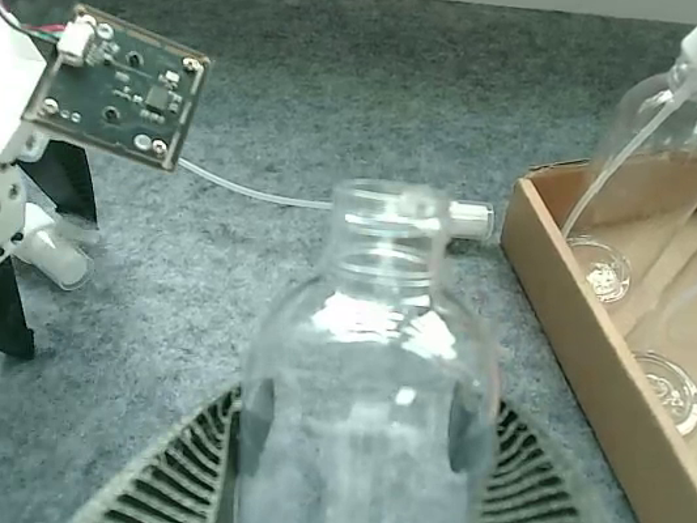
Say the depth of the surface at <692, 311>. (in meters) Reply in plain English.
In this image, the depth of the surface at <692, 311> is roughly 0.258 meters.
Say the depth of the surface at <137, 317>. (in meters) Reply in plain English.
In this image, the depth of the surface at <137, 317> is roughly 0.250 meters.
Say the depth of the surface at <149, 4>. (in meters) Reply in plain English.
In this image, the depth of the surface at <149, 4> is roughly 0.407 meters.
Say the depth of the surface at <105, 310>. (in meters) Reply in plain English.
In this image, the depth of the surface at <105, 310> is roughly 0.251 meters.
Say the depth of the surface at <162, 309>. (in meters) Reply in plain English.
In this image, the depth of the surface at <162, 309> is roughly 0.253 meters.
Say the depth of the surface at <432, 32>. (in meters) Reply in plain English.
In this image, the depth of the surface at <432, 32> is roughly 0.395 meters.
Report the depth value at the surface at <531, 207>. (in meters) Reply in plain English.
From the lens, the surface at <531, 207> is about 0.243 meters away.
